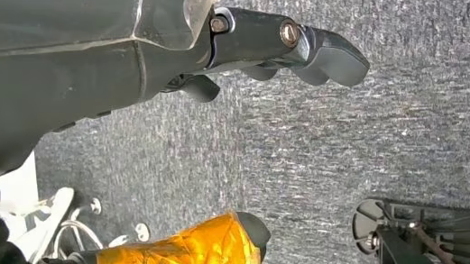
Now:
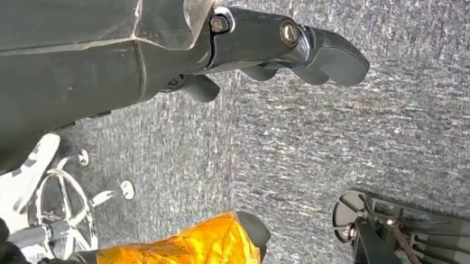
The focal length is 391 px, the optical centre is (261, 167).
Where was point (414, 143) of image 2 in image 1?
[424, 143]
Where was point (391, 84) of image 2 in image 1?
[391, 87]
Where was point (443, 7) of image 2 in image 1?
[430, 6]
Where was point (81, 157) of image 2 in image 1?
[93, 206]
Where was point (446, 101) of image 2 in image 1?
[449, 96]
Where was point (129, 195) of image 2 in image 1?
[144, 238]
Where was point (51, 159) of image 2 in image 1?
[65, 213]
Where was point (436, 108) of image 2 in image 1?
[440, 104]
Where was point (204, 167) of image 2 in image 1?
[216, 198]
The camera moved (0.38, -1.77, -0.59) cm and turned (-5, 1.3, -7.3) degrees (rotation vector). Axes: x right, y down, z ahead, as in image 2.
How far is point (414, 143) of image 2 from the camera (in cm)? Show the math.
Same point in image 1: (424, 143)
Lens distortion: small
Without the rotation = (424, 143) rotated by (5, -1.3, 7.3) degrees = (419, 129)
Disparity in y = 129 − 143 = -14 px
Pixels from centre = 129 − 167 = -38 px
Depth = (focal length × move down − pixels from centre × move ahead) ÷ disparity = (391 × (-1.77) − (-38) × (-0.59)) ÷ (-14) = (-692.07 − 22.42) ÷ (-14) = -714.49 ÷ (-14) = 51.0 cm
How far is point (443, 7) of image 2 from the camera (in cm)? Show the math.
Same point in image 1: (430, 6)
Lens distortion: small
Without the rotation = (430, 6) rotated by (5, -1.3, 7.3) degrees = (448, -10)
Disparity in y = -10 − 7 = -17 px
Pixels from centre = -10 − 167 = -177 px
Depth = (focal length × move down − pixels from centre × move ahead) ÷ disparity = (391 × (-1.77) − (-177) × (-0.59)) ÷ (-17) = (-692.07 − 104.43) ÷ (-17) = -796.5 ÷ (-17) = 46.9 cm
